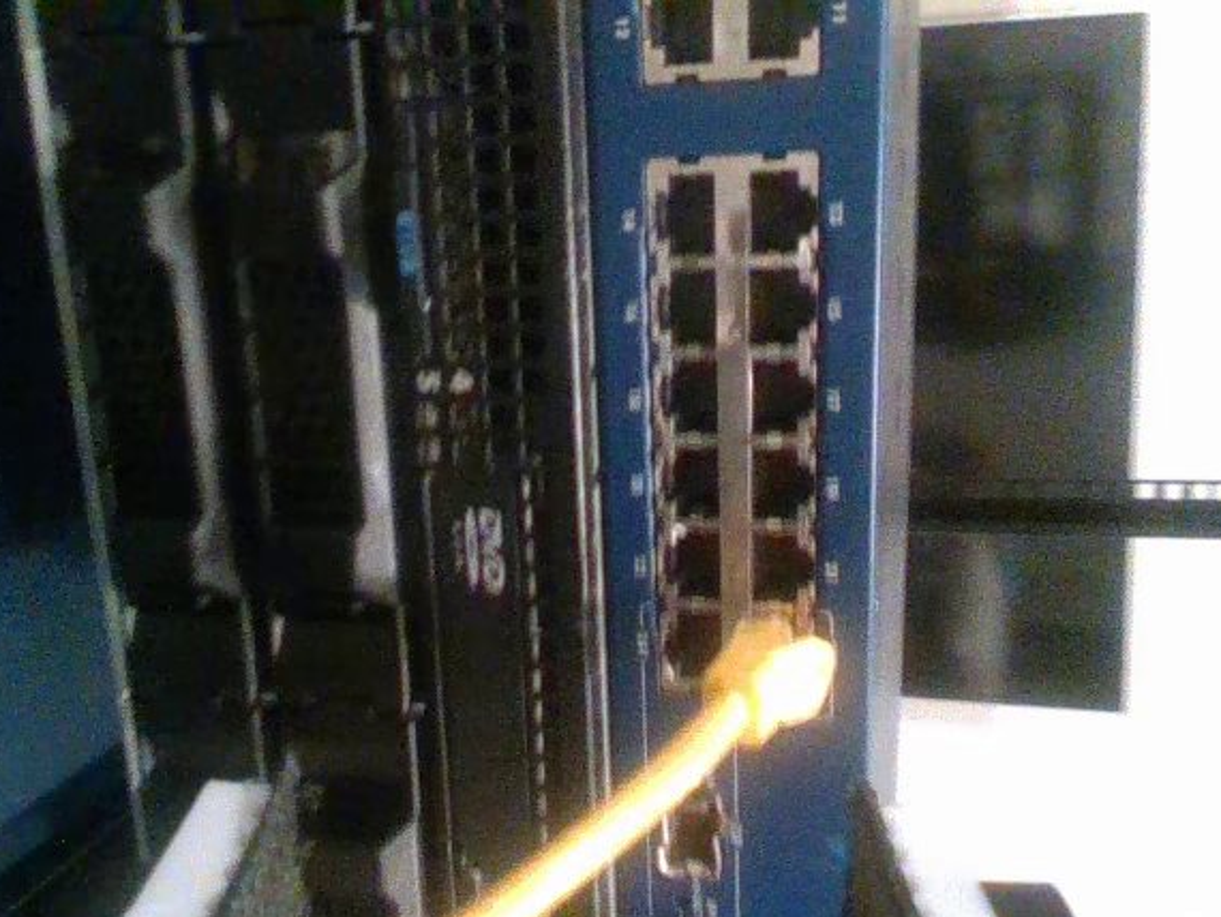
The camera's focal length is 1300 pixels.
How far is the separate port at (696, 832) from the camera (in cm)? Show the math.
Actual size ≈ 1.0 cm
Edges: (662, 829), (720, 835)
Size in pixels = √((720 - 662)² + (835 - 829)²) = 58 px
Distance from the camera = focal length · actual size / size in pixels = 1300 · 1.0 / 58 = 22.4 cm
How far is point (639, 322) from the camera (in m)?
0.207
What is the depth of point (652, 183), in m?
0.201
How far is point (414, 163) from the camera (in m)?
0.198
